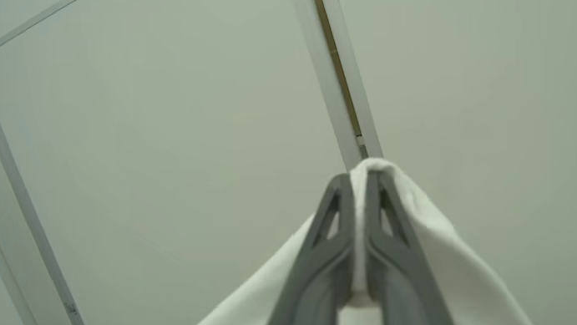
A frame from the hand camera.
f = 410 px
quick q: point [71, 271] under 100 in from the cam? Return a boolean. True
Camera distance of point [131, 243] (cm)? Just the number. 109.7
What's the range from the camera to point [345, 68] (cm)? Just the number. 76.7
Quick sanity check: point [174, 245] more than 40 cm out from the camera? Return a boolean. True
